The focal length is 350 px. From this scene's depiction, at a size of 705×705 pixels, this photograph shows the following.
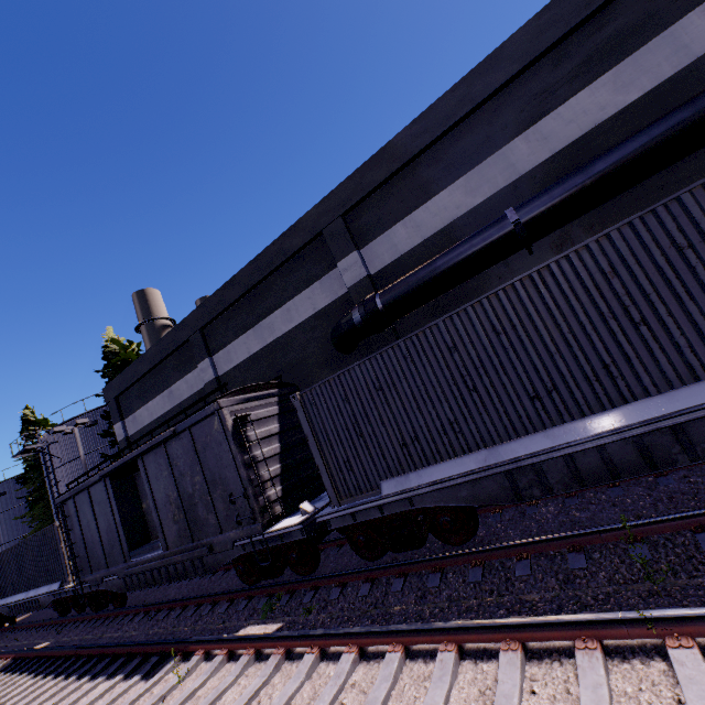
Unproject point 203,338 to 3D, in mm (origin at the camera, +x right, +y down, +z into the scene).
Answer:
(-7139, -659, 16859)

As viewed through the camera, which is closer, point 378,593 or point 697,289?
point 697,289

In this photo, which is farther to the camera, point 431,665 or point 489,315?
point 489,315

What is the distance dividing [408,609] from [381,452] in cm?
260

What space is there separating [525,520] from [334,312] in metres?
8.91

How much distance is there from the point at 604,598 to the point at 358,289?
10063 millimetres

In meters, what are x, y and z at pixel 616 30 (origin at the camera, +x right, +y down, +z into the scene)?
(6.50, -7.94, 8.69)

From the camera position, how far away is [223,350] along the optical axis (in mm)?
16422

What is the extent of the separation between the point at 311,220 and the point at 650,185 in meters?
9.99

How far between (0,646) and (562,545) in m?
25.8

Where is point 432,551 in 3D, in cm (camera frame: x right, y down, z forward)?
(165, 410, 727)

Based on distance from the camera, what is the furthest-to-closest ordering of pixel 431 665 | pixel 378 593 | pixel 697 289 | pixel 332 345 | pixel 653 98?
pixel 332 345 > pixel 653 98 > pixel 378 593 > pixel 697 289 > pixel 431 665

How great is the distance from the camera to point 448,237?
10953mm

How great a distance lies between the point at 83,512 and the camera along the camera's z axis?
516 inches

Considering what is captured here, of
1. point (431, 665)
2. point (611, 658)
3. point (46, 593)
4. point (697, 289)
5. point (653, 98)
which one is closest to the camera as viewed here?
point (611, 658)

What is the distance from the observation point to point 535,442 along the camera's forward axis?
5.57 m

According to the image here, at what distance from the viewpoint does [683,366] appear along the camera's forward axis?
4762 millimetres

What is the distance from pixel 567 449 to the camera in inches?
208

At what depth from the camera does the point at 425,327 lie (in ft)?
21.4

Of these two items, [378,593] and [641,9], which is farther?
[641,9]

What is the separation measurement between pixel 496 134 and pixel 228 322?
1250 cm

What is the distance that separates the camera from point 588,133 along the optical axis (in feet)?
29.7

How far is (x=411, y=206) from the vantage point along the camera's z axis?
37.8ft
